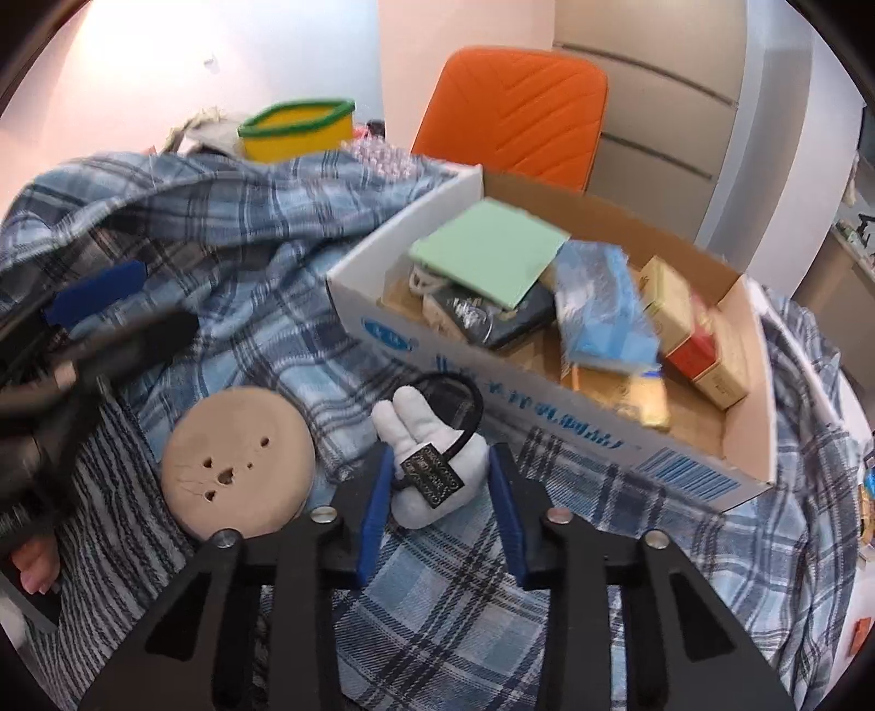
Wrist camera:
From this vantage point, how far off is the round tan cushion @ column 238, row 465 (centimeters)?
approx. 12.3 cm

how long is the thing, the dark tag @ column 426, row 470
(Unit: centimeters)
approx. 2.0 cm

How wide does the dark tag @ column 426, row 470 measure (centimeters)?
approx. 1.4 cm

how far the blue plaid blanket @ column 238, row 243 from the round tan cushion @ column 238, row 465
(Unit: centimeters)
approx. 15.5 cm

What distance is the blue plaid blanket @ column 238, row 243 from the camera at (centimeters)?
approx. 19.3 cm

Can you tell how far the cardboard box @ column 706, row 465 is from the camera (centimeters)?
approx. 10.0 cm

